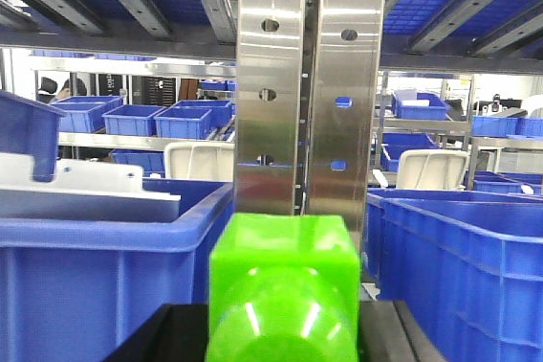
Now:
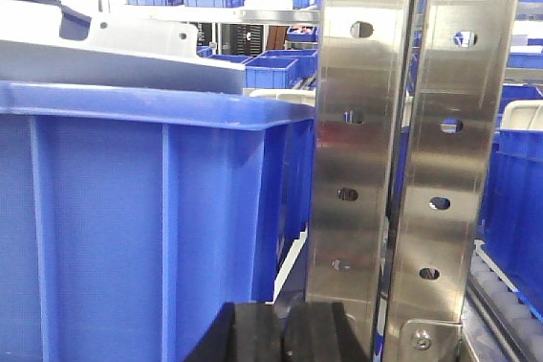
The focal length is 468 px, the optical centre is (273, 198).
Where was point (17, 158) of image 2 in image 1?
out of view
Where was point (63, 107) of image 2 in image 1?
[37, 240]
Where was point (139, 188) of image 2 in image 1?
[97, 295]
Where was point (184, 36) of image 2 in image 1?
[131, 175]
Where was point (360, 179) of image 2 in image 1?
hidden
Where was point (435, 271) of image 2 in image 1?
hidden
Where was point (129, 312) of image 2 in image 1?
out of view
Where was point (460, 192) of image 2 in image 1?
hidden
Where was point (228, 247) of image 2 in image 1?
hidden
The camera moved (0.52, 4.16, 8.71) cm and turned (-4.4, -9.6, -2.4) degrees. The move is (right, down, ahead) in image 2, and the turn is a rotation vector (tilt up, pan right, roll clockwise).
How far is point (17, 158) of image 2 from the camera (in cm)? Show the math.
Same point in image 1: out of view, so can't triangulate
Estimated depth ≈ 25.0 cm
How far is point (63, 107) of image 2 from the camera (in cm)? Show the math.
Same point in image 1: (37, 240)
Lens distortion: small
Without the rotation = (37, 240) rotated by (4.4, 9.6, 2.4) degrees = (128, 195)
Parallax in y = 195 - 107 = 88 px
Pixels from centre = 195 - 198 = -3 px
Depth = (focal length * move down - pixels from centre * move ahead) / parallax = (468 * 4.16 - (-3) * 8.71) / 88 = (1946.88 - (-26.13)) / 88 = 1973.01 / 88 = 22.4 cm
